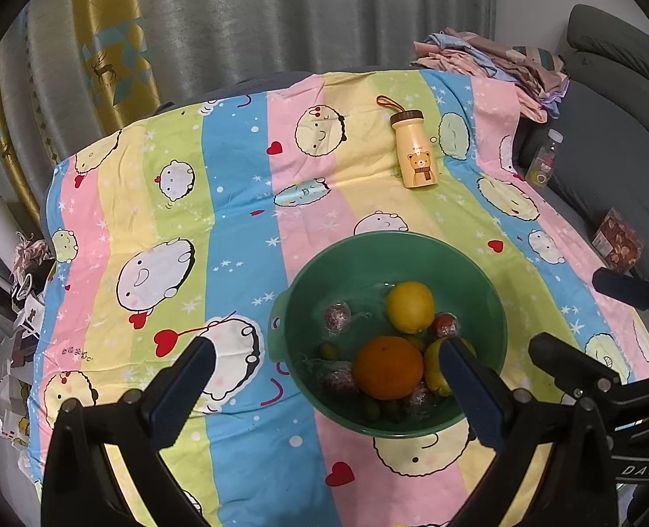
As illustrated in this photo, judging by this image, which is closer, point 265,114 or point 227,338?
point 227,338

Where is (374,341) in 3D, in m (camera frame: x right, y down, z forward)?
(0.046, 0.072, 0.237)

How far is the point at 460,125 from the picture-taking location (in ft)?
1.57

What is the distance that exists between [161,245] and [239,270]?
197 mm

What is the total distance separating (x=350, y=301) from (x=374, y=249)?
0.07m

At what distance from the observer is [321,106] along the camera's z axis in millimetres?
403

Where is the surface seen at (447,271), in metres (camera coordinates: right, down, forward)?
(0.135, 0.009, 0.270)

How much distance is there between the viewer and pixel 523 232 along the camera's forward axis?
0.38 metres

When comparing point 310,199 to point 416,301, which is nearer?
point 416,301

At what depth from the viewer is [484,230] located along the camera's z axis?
377 mm

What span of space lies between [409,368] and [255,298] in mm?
211

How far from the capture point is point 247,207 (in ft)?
1.56

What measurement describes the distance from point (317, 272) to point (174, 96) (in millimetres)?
803

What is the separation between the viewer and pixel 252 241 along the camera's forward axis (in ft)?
1.34

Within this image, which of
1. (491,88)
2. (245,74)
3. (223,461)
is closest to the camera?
(223,461)

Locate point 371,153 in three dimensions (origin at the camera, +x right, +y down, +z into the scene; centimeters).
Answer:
(8.7, -20.8, 46.7)

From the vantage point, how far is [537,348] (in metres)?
0.09

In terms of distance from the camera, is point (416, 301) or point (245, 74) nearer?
point (416, 301)

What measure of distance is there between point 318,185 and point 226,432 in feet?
1.41

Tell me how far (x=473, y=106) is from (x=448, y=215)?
11.75 inches

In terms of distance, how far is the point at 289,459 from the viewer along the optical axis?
0.672 feet

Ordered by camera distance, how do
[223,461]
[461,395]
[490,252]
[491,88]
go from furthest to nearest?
1. [491,88]
2. [490,252]
3. [223,461]
4. [461,395]

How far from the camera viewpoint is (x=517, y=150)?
0.58m
